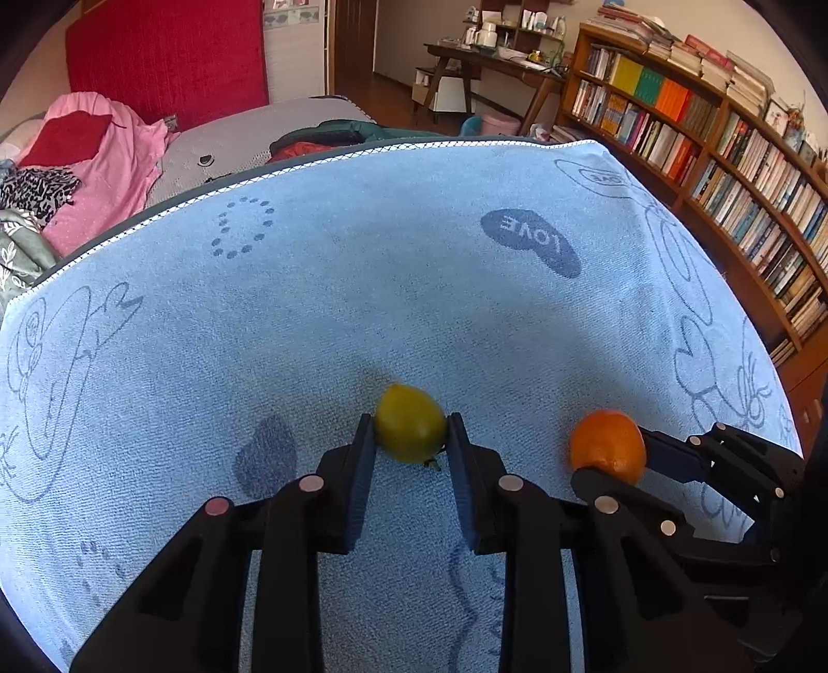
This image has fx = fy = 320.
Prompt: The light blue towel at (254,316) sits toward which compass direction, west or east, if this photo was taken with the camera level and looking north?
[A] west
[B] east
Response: A

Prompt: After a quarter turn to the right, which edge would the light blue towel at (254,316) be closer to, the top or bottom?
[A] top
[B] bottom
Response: A

